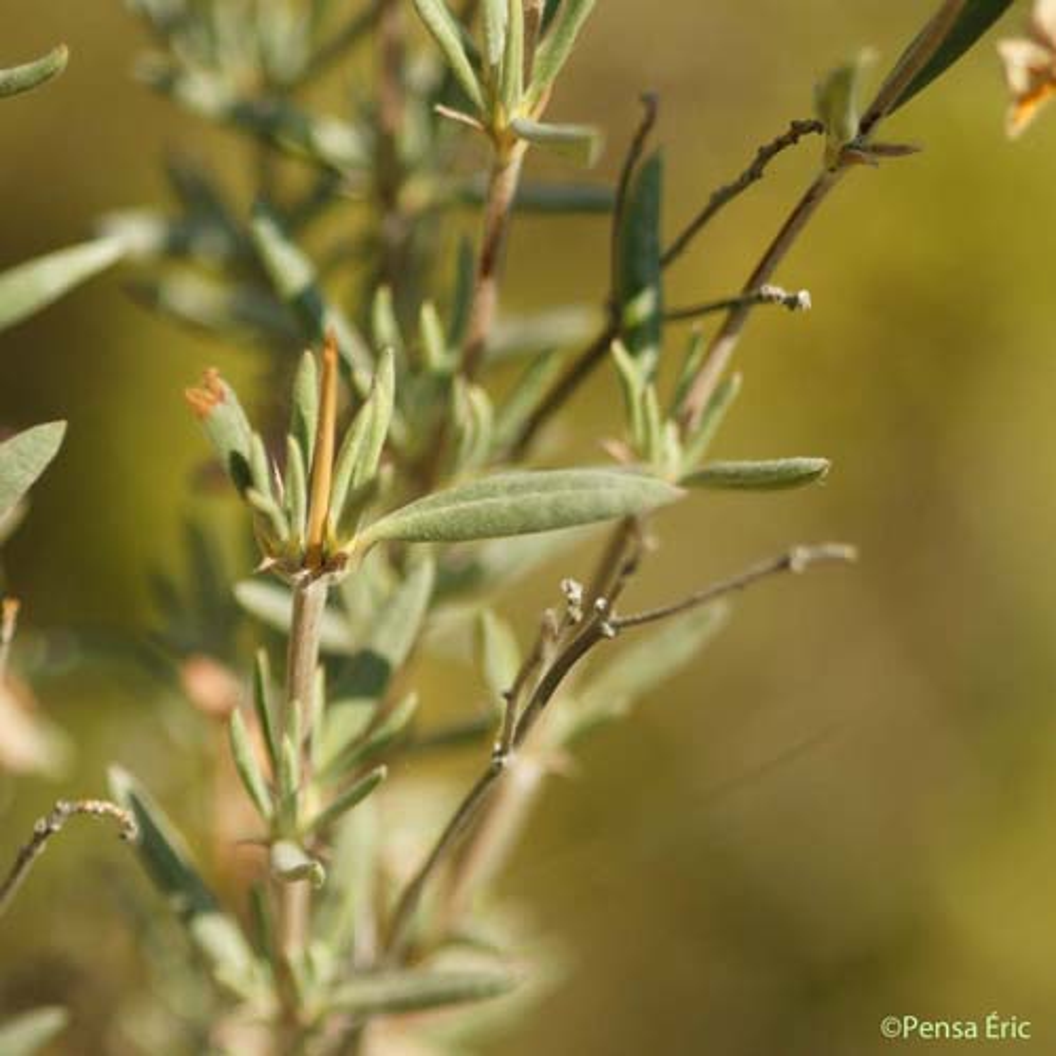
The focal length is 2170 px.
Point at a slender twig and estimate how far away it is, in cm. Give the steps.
Location: (309, 657)
Opposite edges: (290, 1025), (328, 334)
Size in pixels = sqrt((328 - 290)^2 + (1025 - 334)^2) = 692 px
Real size: about 4.5 cm
Distance = focal length * real size / size in pixels = 2170 * 4.5 / 692 = 14.1 cm
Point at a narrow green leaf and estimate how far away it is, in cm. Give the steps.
Location: (520, 507)
Opposite edges: (364, 533), (676, 491)
Size in pixels = sqrt((676 - 364)^2 + (533 - 491)^2) = 315 px
Real size: about 2.1 cm
Distance = focal length * real size / size in pixels = 2170 * 2.1 / 315 = 14.5 cm
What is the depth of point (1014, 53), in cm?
14.5
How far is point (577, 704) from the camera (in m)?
0.19
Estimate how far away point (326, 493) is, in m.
0.14
